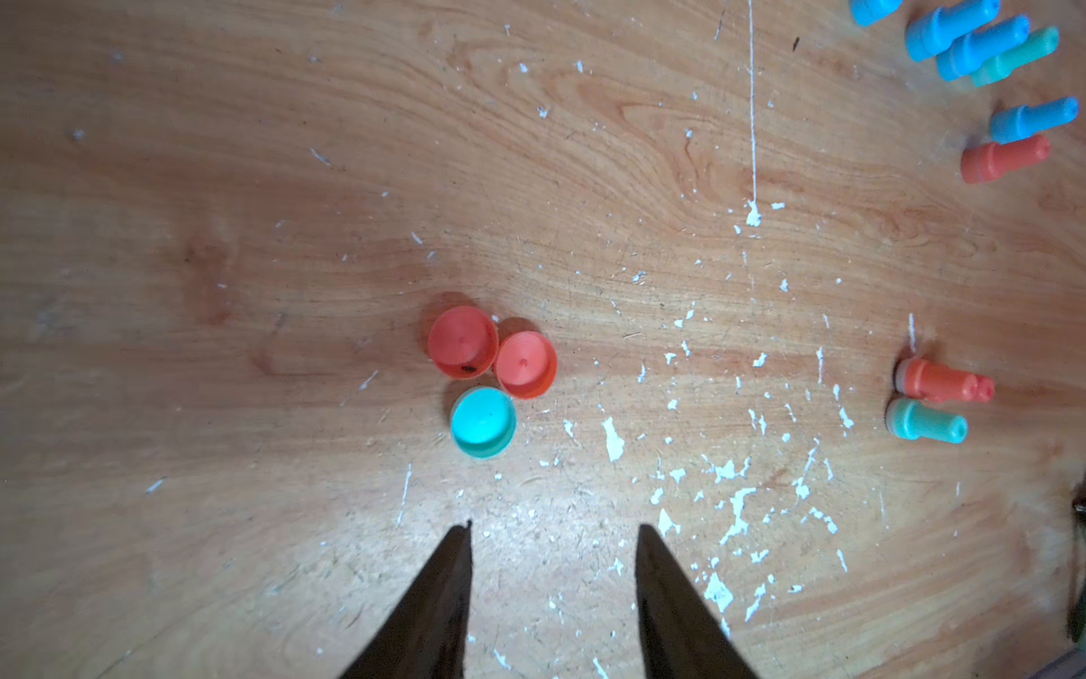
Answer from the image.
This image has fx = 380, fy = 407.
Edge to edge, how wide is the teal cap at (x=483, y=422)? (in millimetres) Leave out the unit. 27
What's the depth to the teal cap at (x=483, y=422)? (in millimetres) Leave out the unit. 153
